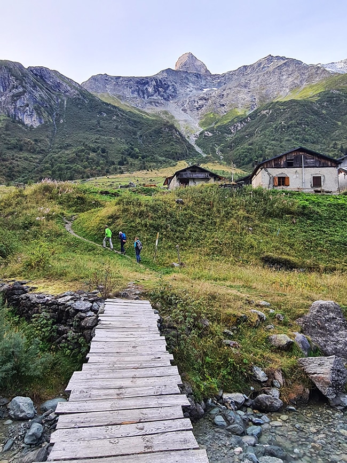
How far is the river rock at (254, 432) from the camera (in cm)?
527.0
